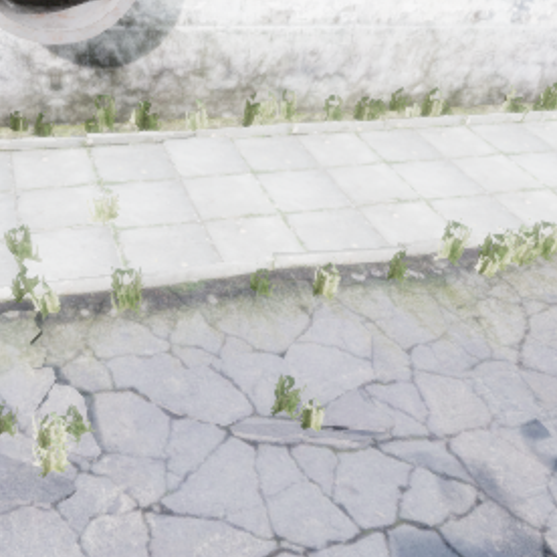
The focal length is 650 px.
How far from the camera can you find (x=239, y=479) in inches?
187

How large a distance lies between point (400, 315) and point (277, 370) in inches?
62.1

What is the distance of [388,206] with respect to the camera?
27.1ft

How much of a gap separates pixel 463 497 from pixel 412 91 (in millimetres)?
7491

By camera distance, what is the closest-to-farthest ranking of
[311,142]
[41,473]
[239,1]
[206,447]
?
[41,473]
[206,447]
[239,1]
[311,142]

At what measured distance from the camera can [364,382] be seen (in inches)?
224

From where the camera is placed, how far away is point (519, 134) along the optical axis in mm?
10692

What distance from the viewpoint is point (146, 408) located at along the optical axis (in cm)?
512

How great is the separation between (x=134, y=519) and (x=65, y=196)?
4.26 meters

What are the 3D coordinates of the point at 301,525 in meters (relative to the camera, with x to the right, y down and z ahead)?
(0.14, 1.72, 4.54)

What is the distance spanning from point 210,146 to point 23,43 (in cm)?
274

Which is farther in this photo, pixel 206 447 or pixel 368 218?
pixel 368 218

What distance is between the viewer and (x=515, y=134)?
35.0 feet

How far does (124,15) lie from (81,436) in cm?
584

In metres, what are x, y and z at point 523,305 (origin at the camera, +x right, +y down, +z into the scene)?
(2.51, 0.28, 7.00)

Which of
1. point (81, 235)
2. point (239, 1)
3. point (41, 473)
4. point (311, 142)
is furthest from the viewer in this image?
point (311, 142)

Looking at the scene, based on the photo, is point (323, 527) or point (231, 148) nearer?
point (323, 527)

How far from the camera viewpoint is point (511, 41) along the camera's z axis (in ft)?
35.8

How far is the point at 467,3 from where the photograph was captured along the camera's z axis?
33.2 feet

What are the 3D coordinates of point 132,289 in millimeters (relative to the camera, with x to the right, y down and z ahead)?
(-1364, 103, 5811)

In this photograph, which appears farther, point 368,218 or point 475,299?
point 368,218

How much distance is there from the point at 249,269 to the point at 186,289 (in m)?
0.71

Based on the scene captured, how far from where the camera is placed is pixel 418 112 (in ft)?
34.7
